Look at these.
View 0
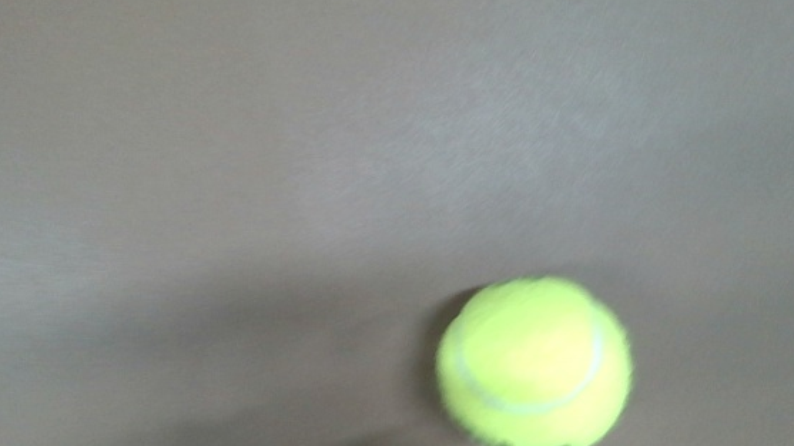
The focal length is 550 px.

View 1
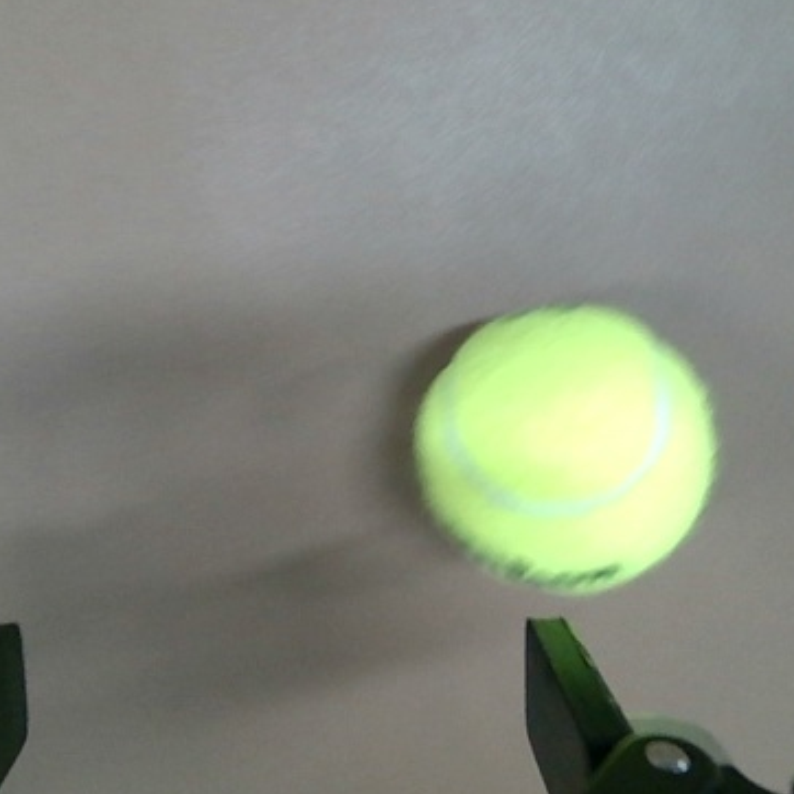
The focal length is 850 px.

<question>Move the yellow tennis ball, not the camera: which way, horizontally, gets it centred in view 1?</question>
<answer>left</answer>
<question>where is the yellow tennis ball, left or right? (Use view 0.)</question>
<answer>right</answer>
